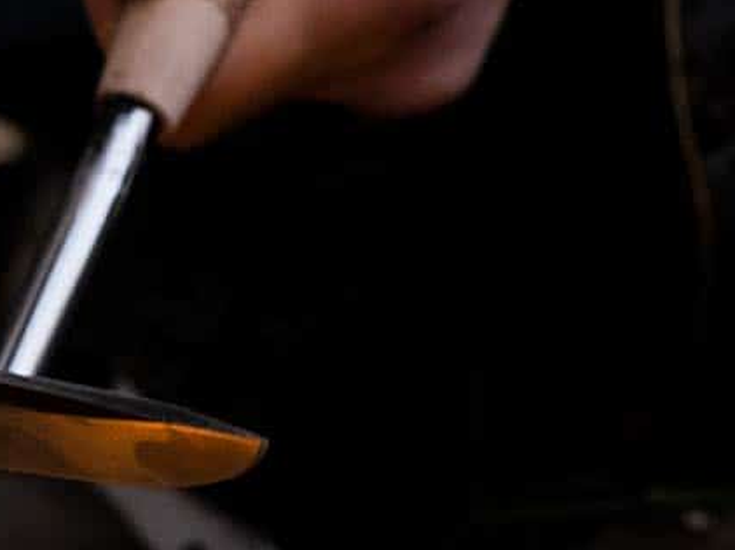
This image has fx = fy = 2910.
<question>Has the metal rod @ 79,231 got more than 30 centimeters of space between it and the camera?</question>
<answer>Yep</answer>
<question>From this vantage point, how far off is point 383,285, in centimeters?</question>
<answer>Around 70.6 centimeters</answer>
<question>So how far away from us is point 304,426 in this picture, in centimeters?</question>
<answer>Around 71.2 centimeters</answer>
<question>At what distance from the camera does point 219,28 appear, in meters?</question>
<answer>Around 0.513 meters</answer>
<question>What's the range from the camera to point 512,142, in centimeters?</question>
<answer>Around 68.9 centimeters</answer>
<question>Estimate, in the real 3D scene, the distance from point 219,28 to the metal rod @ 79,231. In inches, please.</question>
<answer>Around 1.8 inches</answer>
